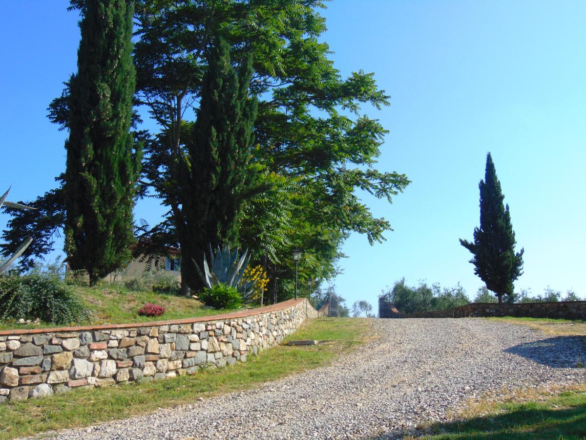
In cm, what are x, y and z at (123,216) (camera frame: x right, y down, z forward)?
(-460, -10, 1312)

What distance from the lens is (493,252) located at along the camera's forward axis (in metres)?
29.5

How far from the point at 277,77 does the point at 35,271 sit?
14063 mm

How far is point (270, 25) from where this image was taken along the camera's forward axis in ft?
61.4

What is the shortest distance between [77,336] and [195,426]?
3012 millimetres

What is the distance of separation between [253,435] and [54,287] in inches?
209

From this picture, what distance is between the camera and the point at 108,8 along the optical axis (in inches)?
526

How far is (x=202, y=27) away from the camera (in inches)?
737

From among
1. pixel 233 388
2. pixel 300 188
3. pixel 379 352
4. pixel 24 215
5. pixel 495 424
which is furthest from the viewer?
pixel 300 188

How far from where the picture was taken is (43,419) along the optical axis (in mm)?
6766

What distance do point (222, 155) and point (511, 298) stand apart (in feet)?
75.3

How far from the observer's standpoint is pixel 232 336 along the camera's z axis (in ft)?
35.5

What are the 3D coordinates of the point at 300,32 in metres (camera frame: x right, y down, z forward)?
(0.32, -7.87, 20.25)

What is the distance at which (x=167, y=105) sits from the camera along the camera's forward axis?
1992 centimetres

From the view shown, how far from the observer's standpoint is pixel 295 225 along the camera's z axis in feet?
68.7

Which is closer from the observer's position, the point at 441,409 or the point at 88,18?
the point at 441,409

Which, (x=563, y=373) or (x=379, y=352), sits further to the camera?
(x=379, y=352)

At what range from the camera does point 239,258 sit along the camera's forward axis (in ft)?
51.2

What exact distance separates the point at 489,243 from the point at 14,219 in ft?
83.2

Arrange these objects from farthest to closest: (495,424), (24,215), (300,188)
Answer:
1. (300,188)
2. (24,215)
3. (495,424)

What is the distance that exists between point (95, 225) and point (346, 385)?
788 cm

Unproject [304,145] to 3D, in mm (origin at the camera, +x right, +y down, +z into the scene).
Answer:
(514, -3312, 21625)
